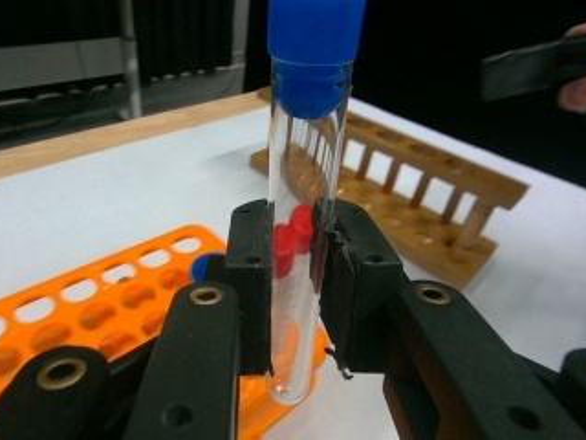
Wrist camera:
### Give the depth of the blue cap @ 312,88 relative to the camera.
6.0 cm

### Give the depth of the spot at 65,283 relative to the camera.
20.3 cm

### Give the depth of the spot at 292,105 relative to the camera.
6.3 cm

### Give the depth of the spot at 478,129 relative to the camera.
101.0 cm

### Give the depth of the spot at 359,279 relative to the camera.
7.5 cm

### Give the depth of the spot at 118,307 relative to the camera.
19.7 cm

